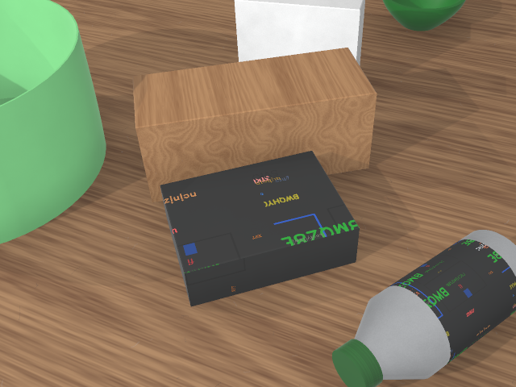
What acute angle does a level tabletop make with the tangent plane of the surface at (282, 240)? 0 degrees.
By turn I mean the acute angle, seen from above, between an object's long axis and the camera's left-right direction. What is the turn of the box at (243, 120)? 11 degrees.
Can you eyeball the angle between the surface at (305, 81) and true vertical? 90 degrees.
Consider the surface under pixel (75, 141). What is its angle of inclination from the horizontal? 89 degrees.
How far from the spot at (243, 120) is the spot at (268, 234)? 0.10 m.
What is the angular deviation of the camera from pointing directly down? 47 degrees.
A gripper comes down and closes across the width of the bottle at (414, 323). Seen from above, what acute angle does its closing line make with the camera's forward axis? 35 degrees.
